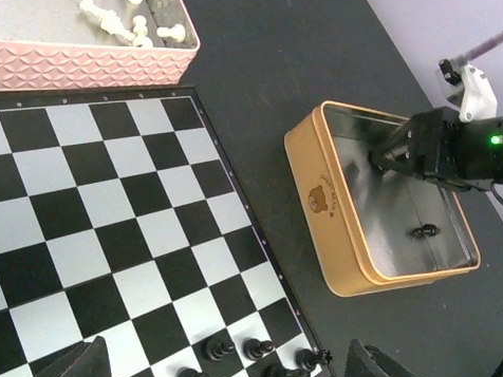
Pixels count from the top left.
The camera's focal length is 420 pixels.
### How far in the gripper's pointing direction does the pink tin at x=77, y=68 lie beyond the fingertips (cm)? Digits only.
24.7

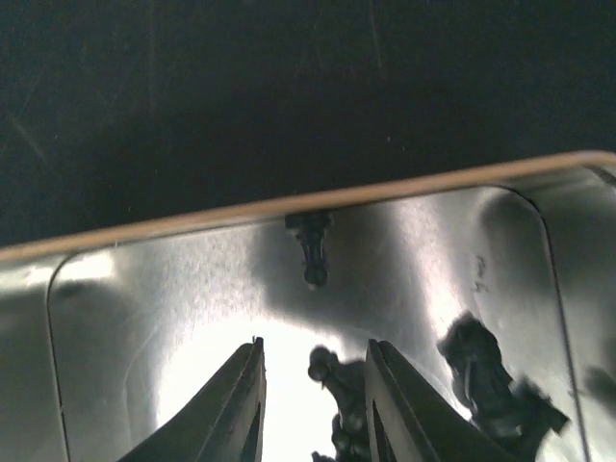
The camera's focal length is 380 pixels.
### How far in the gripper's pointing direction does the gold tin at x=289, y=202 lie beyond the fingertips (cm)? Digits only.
0.5

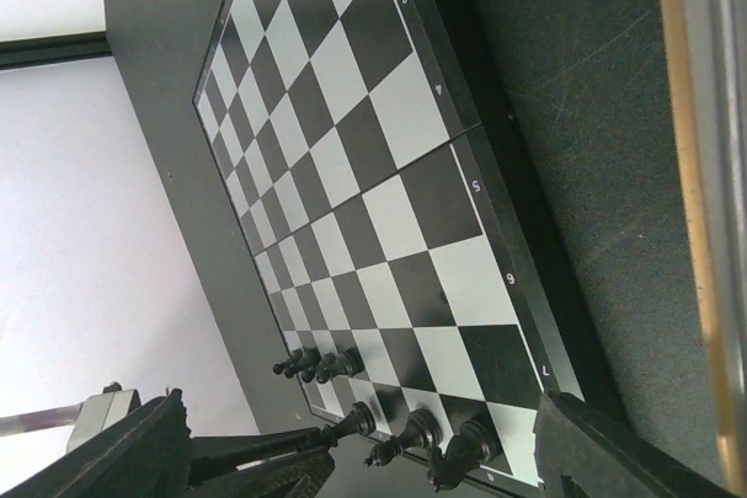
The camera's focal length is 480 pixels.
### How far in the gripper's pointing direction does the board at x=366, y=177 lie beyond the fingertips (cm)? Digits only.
12.8

